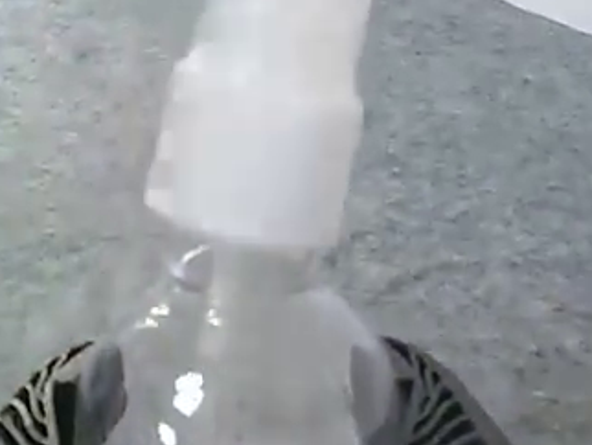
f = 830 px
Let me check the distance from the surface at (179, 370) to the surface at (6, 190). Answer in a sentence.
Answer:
Going straight from the surface at (179, 370) to the surface at (6, 190) covers 26.0cm.
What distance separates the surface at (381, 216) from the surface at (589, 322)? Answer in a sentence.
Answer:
Between the surface at (381, 216) and the surface at (589, 322), the distance is 10.2cm.
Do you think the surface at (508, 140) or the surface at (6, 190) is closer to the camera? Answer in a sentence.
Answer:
Checking the surface at (508, 140) against the surface at (6, 190), the one with less depth is the surface at (6, 190).
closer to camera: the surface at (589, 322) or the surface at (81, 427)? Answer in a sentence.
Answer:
Between the surface at (589, 322) and the surface at (81, 427), the one that comes first in depth is the surface at (81, 427).
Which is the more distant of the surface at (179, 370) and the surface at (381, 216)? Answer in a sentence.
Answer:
Depth comparison of the surface at (179, 370) and the surface at (381, 216): the farther is the surface at (381, 216).
